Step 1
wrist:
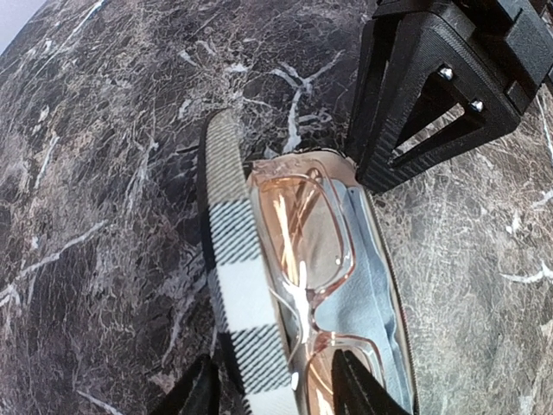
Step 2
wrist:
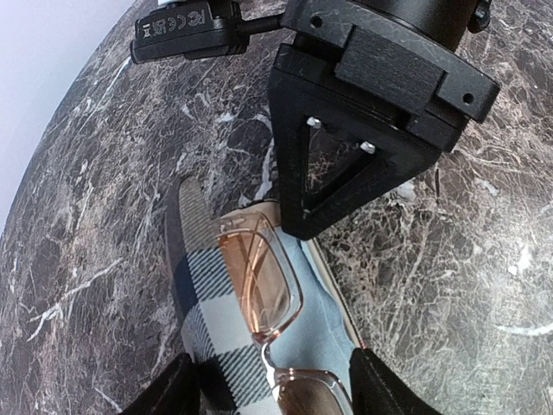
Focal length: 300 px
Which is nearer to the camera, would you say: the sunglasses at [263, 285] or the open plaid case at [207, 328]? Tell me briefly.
The open plaid case is closer to the camera.

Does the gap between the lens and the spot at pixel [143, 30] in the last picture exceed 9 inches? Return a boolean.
false

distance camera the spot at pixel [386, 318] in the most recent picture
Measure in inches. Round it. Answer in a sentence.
The camera is 5 inches from the spot at pixel [386, 318] in the most recent picture.

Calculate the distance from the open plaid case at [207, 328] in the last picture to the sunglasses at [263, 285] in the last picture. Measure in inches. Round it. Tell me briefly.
approx 2 inches

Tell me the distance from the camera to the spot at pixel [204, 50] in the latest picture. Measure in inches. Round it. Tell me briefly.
Maybe 4 inches.

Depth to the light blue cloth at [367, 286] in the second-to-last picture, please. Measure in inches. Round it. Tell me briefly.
Roughly 5 inches from the viewpoint.

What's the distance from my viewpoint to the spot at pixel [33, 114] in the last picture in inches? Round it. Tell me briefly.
Roughly 13 inches from the viewpoint.

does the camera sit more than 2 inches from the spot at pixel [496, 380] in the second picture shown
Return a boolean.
true

